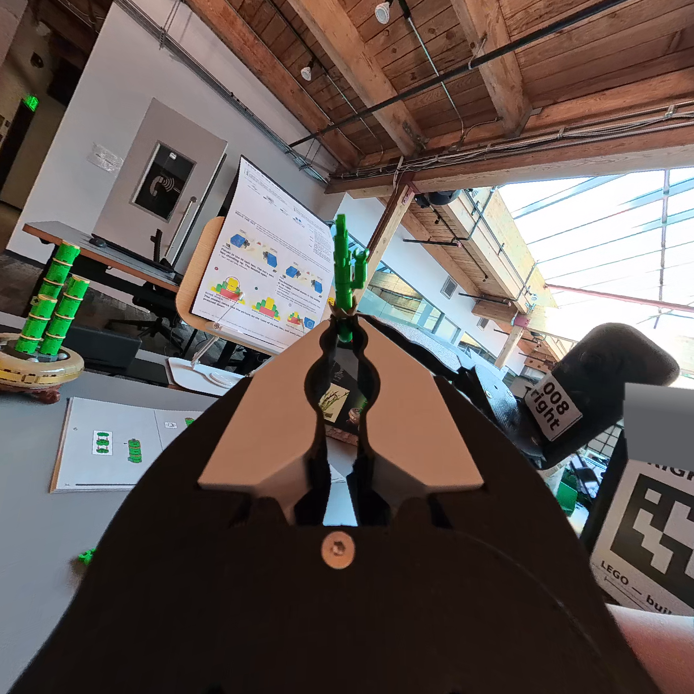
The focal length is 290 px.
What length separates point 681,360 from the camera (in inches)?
187.26

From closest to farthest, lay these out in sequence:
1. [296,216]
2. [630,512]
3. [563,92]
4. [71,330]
[71,330], [630,512], [296,216], [563,92]

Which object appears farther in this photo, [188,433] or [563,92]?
[563,92]

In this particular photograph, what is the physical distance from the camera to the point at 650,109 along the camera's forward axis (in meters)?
1.94

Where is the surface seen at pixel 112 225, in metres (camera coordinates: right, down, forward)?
(-2.842, -1.477, 3.525)

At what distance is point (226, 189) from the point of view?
162.99 inches

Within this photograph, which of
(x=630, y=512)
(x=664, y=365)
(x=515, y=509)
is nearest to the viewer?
(x=515, y=509)

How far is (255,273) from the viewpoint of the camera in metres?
0.62

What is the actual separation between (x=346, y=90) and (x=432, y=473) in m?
4.52

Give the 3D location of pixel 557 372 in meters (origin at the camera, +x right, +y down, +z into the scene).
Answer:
(0.144, 0.017, 0.199)

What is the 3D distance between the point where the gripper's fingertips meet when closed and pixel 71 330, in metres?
0.52

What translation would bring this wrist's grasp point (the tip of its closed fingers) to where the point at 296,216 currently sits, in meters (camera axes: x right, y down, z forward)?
(-0.125, -0.313, 0.578)

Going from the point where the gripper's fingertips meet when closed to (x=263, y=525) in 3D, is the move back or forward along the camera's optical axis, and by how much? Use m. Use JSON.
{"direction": "back", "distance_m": 0.096}

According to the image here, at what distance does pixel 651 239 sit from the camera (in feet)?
15.66

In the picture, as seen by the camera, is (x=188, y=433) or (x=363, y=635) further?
(x=188, y=433)

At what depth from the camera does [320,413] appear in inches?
3.22

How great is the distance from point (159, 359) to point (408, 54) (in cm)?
352.8

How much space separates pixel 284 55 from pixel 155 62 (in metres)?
1.47

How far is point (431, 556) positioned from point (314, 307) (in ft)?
2.26

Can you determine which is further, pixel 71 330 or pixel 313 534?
pixel 71 330

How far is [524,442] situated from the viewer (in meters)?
0.18

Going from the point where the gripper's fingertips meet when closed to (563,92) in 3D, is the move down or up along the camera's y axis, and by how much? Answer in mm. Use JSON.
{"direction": "up", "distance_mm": 2061}

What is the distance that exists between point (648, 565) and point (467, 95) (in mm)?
3656

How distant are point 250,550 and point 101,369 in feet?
1.95

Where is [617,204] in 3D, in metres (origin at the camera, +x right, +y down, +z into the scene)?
(4.143, -2.175, 4.452)

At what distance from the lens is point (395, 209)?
3.59 meters

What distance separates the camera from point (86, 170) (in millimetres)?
3328
